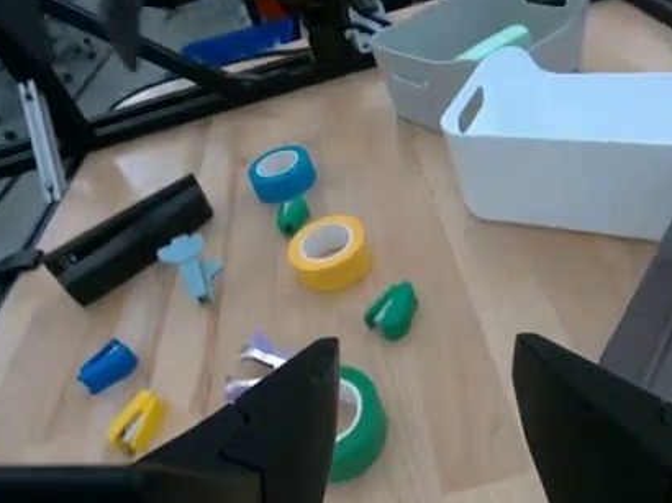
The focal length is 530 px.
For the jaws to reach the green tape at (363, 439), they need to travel two centimetres left, thirteen centimetres down and thirteen centimetres forward.
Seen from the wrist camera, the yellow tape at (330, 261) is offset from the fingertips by four centimetres left.
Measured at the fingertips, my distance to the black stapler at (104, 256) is forty-three centimetres.
